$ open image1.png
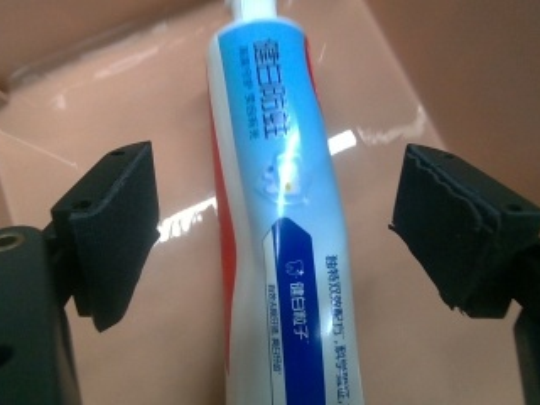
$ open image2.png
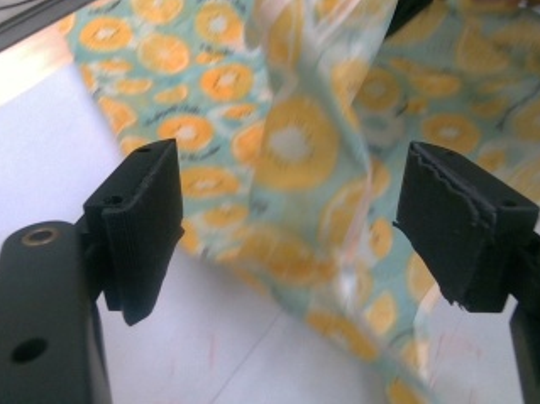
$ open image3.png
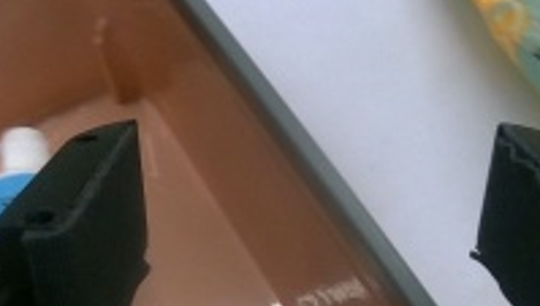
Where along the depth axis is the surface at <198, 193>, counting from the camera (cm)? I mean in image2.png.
approx. 26.0 centimetres
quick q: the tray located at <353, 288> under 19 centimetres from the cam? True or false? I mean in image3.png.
true
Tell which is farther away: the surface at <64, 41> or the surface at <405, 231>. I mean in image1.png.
the surface at <64, 41>
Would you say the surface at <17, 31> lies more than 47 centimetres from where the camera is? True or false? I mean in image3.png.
false
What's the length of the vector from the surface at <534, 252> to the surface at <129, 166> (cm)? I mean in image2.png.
approx. 9.6 centimetres
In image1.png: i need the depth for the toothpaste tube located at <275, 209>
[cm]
approx. 10.3 centimetres
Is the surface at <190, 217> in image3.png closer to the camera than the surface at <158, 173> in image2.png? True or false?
false
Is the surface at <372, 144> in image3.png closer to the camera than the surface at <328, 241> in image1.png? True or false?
false
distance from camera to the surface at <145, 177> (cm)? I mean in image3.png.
approx. 22.6 centimetres
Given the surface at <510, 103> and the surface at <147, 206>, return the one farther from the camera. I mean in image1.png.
the surface at <510, 103>
